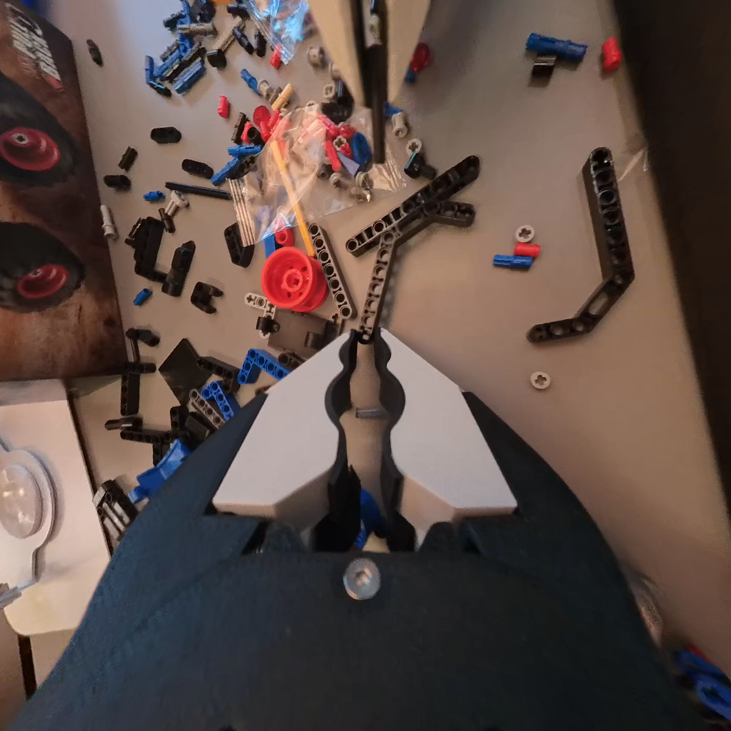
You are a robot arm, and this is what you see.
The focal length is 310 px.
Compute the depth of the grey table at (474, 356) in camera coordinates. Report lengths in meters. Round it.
0.15
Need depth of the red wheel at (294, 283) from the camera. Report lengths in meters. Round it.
0.17
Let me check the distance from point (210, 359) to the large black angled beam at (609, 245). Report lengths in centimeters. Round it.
21
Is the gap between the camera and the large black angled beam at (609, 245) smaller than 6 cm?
No.
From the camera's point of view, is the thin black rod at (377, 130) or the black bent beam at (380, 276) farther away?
black bent beam
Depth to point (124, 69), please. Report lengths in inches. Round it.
9
